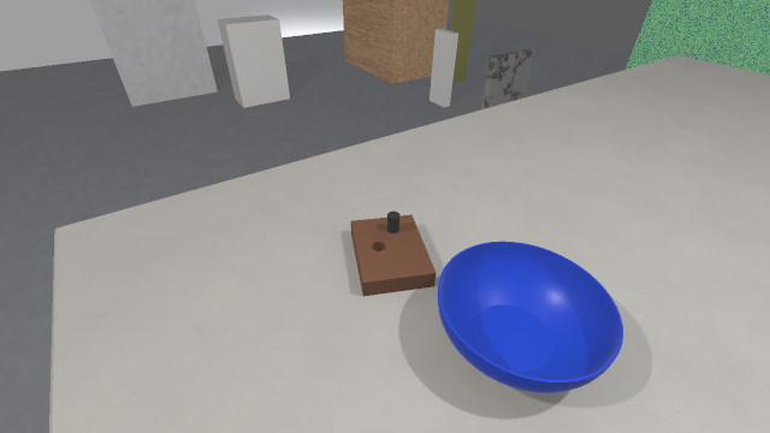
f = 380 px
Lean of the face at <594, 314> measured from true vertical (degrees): 26°
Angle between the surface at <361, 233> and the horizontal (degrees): 1°
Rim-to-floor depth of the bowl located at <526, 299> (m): 0.031m
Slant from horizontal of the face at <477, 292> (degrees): 37°
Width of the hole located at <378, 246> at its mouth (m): 0.009m
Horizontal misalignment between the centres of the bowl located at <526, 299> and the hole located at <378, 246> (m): 0.098m
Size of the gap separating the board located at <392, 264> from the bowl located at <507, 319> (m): 0.014m
